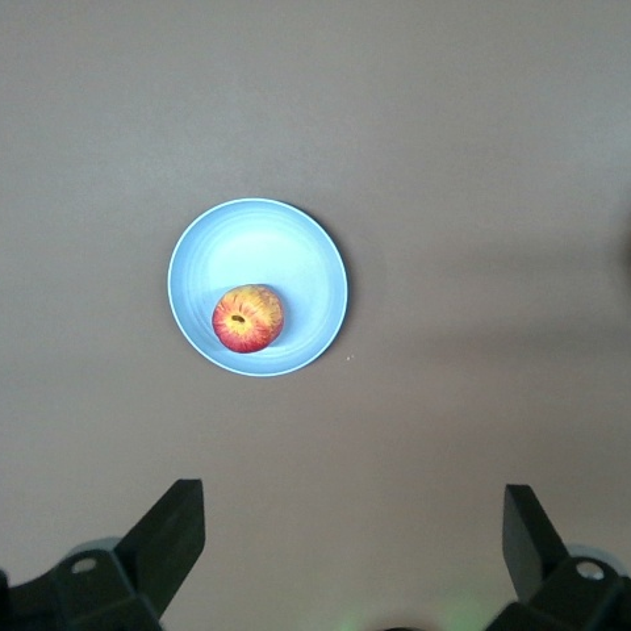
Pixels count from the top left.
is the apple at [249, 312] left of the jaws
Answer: yes
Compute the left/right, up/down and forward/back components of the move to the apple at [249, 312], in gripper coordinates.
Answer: left by 133 mm / up by 39 mm / forward by 370 mm
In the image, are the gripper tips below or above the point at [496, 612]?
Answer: above
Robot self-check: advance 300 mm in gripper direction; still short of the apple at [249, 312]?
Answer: yes
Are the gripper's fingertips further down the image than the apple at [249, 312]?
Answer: yes
